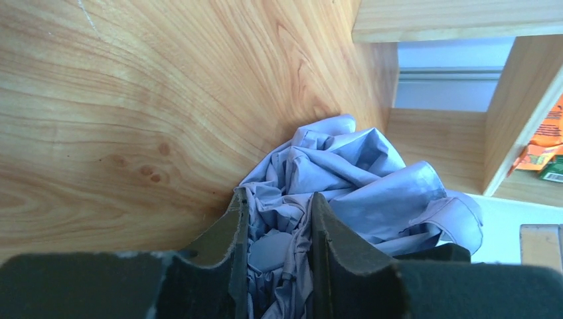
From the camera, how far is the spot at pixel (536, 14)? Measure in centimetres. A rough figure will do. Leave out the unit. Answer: 26
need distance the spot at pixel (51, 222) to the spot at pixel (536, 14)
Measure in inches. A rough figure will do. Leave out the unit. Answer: 15
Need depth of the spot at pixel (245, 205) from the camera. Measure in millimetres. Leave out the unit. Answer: 119
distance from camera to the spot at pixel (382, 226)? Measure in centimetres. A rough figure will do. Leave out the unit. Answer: 19
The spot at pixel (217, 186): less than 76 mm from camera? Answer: No.
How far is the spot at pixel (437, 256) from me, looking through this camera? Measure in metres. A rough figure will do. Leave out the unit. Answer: 0.14
